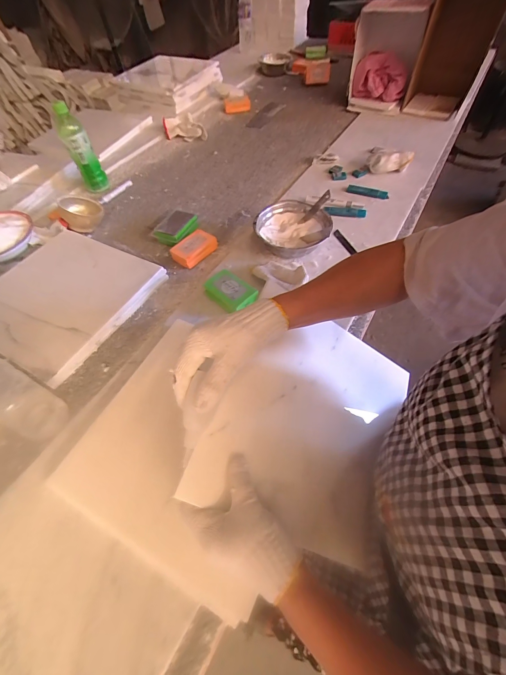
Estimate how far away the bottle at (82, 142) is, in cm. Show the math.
Edges: (54, 101), (103, 191)
Physical span: about 26.9 cm
Span in the image = sqrt((103 - 54)^2 + (191 - 101)^2) = 102 px
Focal length: about 300 px
Depth = focal length * physical span / span in the image = 300 * 26.9 / 102 = 79.1 cm
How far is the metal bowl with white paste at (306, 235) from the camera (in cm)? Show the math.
Edges: (253, 227), (333, 227)
Physical span: about 17.6 cm
Span in the image = 333 - 253 = 80 px
Depth = focal length * physical span / span in the image = 300 * 17.6 / 80 = 66.0 cm
